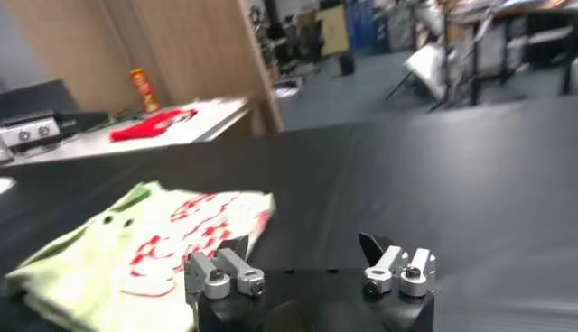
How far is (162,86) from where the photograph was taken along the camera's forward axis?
1595 millimetres

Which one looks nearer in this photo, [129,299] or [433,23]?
[129,299]

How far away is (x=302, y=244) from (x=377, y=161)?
191mm

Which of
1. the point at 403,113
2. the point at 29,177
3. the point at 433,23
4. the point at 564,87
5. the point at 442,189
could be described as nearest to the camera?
the point at 442,189

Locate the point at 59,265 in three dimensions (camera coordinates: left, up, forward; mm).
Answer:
(255, -104, 324)

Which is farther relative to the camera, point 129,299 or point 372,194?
point 372,194

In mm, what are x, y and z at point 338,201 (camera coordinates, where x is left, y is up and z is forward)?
(-61, -39, 379)

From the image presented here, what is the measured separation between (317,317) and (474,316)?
5.88 inches

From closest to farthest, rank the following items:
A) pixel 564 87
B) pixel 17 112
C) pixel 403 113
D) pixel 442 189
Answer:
pixel 442 189 → pixel 17 112 → pixel 564 87 → pixel 403 113

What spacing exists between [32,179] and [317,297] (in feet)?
3.512

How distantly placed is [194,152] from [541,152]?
2.083 feet

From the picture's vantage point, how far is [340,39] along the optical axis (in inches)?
275.79

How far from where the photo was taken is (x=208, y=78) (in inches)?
60.79

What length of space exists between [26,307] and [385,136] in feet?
1.774

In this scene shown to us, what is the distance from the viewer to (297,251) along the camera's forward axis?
31.8cm

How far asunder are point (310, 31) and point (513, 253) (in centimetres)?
736.0

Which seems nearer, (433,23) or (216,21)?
(216,21)

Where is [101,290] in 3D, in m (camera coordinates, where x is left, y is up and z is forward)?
(0.189, -0.120, 0.295)

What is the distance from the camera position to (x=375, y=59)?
18.245 feet

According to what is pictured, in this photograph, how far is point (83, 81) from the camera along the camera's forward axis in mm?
1678

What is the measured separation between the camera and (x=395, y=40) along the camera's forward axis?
5.593 meters

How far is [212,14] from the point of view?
1394 millimetres

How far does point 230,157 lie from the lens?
2.030 feet
